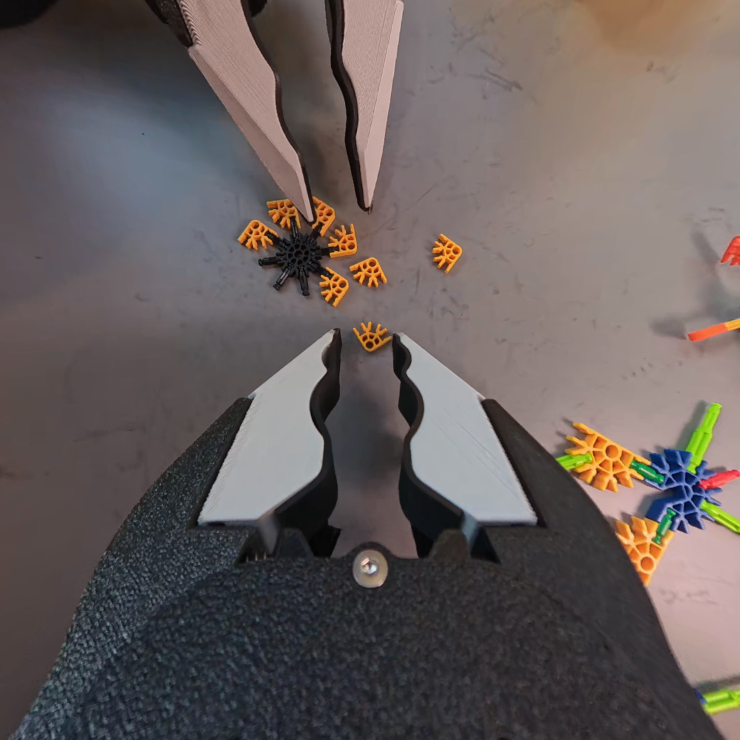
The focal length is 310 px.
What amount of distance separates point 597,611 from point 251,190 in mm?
200

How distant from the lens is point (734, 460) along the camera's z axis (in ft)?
0.51

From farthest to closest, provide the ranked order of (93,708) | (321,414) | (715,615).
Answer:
1. (715,615)
2. (321,414)
3. (93,708)

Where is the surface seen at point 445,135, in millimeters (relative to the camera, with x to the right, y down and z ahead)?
(40, -126, 167)

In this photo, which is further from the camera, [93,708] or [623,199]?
[623,199]

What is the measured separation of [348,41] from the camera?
4.17 inches

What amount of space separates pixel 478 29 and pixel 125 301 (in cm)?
23.9

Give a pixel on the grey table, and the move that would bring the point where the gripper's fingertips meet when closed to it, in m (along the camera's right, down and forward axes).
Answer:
(520, 168), offset (0.081, -0.093, 0.013)

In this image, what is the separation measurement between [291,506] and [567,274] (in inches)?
6.79

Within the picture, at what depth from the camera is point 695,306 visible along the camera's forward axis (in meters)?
0.16

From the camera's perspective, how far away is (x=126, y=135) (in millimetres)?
163

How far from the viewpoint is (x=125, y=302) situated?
15.7cm

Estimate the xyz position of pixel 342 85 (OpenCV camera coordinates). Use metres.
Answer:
(-0.010, -0.107, 0.117)

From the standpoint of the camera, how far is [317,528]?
76mm

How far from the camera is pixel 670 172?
16.7 centimetres

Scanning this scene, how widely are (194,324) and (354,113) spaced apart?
11.8cm

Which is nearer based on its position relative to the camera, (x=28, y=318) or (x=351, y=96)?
(x=351, y=96)

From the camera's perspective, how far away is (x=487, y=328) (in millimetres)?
159
